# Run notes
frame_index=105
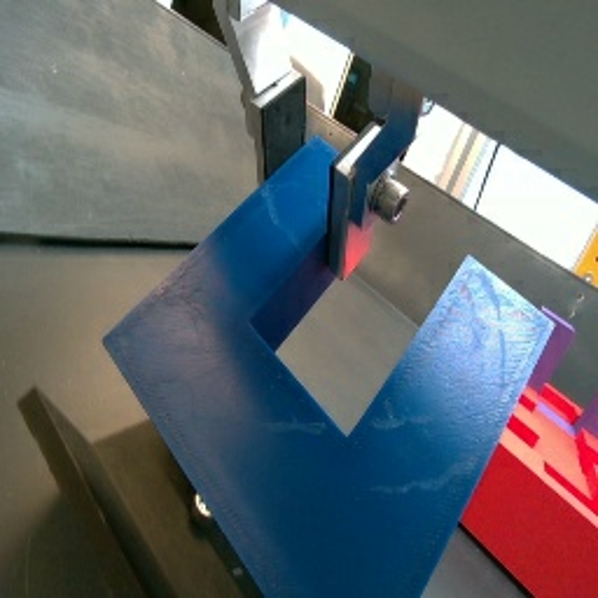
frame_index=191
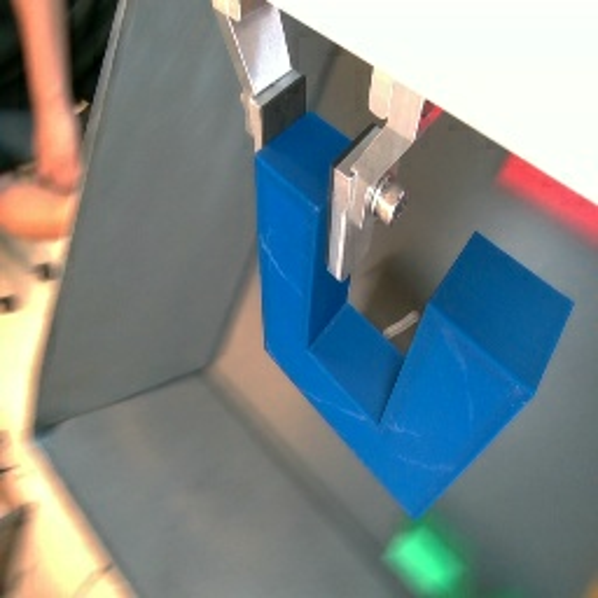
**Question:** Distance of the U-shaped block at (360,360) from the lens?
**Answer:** Its depth is about 0.165 metres.

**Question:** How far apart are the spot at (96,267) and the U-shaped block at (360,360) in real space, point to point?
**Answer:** Roughly 0.384 metres in a straight line.

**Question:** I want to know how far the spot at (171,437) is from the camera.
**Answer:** It's roughly 0.486 metres from the lens.

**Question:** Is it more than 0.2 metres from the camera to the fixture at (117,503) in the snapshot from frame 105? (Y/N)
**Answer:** N

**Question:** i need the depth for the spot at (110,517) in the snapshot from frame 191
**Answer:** 0.443 metres, roughly.

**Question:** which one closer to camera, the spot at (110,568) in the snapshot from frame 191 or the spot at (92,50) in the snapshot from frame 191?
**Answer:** The spot at (110,568) in the snapshot from frame 191 sits closer.

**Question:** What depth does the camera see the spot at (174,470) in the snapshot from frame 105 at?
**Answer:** Estimated at 0.163 metres.

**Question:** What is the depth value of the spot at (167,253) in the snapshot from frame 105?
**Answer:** Approximately 0.334 metres.

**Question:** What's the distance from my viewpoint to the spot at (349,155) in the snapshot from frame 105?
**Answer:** It's about 0.159 metres away.

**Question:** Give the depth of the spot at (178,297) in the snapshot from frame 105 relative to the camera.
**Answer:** I'd estimate 0.168 metres.

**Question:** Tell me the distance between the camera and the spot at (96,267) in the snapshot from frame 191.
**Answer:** About 0.437 metres from the camera.

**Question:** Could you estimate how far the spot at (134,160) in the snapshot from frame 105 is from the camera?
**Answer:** About 0.324 metres.

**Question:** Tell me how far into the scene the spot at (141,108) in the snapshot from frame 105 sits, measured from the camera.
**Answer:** Approximately 0.341 metres.

